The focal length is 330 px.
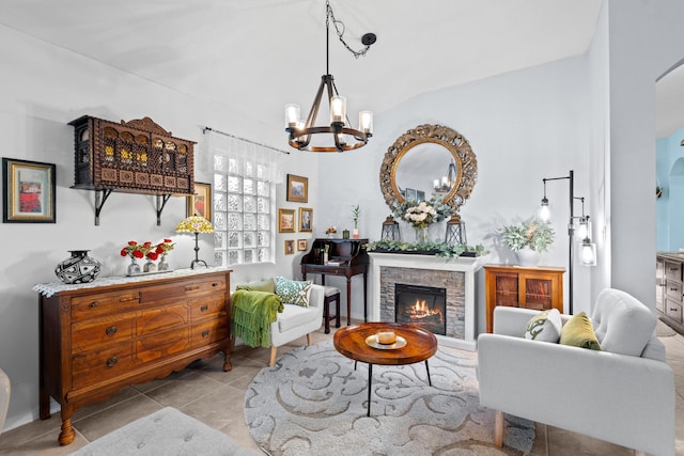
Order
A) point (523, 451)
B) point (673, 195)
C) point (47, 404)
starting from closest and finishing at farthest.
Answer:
point (523, 451) → point (47, 404) → point (673, 195)

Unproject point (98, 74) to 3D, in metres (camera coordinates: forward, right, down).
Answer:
(2.72, -2.01, -1.27)

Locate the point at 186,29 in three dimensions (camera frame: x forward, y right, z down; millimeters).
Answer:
(2576, -1214, -1552)

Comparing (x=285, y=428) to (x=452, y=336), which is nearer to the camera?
(x=285, y=428)

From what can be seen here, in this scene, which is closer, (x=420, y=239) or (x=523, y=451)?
(x=523, y=451)

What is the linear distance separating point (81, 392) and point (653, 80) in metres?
4.55

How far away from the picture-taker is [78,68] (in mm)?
2611

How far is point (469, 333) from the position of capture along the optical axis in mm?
3721

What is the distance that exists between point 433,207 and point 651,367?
2.69 metres

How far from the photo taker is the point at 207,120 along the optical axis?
11.7 ft

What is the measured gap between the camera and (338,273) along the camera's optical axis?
4.32 metres

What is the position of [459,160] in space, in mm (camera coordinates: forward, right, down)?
(4090, 1450, -834)

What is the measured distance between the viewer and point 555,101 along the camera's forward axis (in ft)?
11.9

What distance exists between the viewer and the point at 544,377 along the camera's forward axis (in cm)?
186

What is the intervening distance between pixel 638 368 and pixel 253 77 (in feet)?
12.1

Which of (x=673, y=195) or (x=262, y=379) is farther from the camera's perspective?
(x=673, y=195)

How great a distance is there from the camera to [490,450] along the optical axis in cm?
199

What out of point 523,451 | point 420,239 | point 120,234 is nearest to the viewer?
point 523,451

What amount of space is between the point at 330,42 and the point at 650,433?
3.50 metres

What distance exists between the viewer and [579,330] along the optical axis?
1.98m

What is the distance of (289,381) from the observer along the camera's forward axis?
2.89 metres

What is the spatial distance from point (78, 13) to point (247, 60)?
125 cm

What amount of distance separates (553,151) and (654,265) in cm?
171
